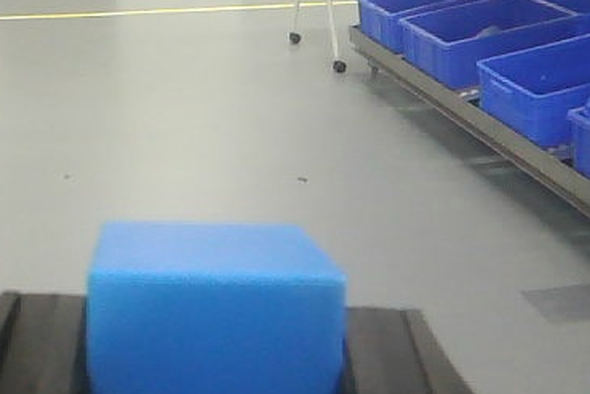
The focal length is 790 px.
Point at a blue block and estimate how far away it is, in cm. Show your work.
Position in the image: (216, 319)
Edges: (88, 369), (341, 369)
Span in pixels = 341 - 88 = 253 px
True span ≈ 3.3 cm
Distance from the camera = focal length * true span / span in pixels = 790 * 3.3 / 253 = 10.3 cm
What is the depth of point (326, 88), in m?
2.987
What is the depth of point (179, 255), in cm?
10.3
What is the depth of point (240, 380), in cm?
10.1
